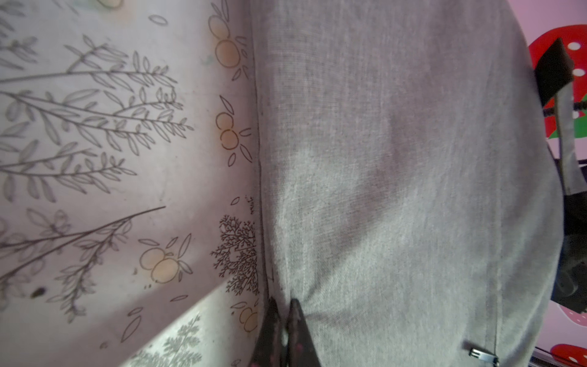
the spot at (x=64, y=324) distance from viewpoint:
0.07 meters
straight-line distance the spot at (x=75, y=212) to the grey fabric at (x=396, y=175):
0.13 meters
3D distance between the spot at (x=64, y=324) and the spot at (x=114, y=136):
0.06 meters
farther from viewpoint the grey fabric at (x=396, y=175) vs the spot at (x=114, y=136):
The grey fabric at (x=396, y=175)
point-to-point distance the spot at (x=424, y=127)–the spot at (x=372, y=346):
0.12 meters
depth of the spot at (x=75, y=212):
0.07 meters
